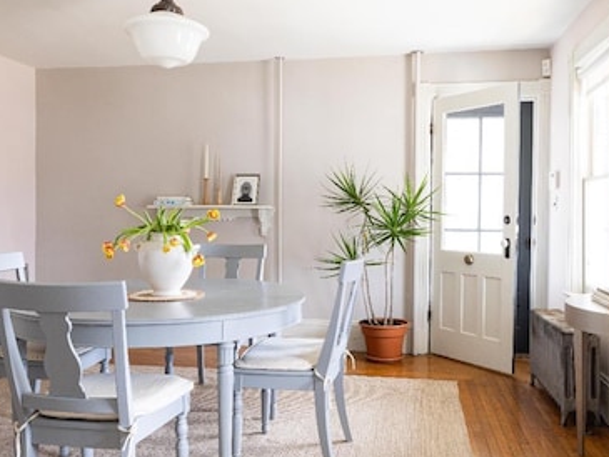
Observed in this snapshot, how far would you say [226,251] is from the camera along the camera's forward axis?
3807 millimetres

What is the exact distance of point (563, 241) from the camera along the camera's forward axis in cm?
426

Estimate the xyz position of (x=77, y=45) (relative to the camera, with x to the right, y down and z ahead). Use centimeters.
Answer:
(-178, -143, 481)

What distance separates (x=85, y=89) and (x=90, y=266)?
1.60 meters

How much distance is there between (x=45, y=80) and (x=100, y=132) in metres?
0.72

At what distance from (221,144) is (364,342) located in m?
2.08

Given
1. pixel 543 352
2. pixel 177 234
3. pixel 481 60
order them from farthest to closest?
pixel 481 60 → pixel 543 352 → pixel 177 234

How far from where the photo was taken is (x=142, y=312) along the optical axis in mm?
2369

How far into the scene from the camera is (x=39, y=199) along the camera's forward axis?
564 centimetres

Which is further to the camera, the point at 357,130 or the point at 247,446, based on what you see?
the point at 357,130

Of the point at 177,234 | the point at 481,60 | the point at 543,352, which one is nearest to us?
the point at 177,234

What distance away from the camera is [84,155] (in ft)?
18.2

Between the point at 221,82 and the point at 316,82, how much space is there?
0.83m

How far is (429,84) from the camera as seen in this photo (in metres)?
5.01

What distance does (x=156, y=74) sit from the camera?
5.42 m

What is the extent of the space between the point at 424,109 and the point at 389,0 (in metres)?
1.37

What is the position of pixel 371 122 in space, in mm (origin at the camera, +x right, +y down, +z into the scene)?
(546, -870, 5112)

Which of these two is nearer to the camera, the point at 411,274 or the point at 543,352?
the point at 543,352

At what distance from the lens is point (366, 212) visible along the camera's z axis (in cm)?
471

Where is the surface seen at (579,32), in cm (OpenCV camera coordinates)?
(177, -126, 404)

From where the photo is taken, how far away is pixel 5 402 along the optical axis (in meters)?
3.65

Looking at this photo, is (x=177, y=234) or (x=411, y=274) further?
(x=411, y=274)

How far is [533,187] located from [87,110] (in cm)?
390
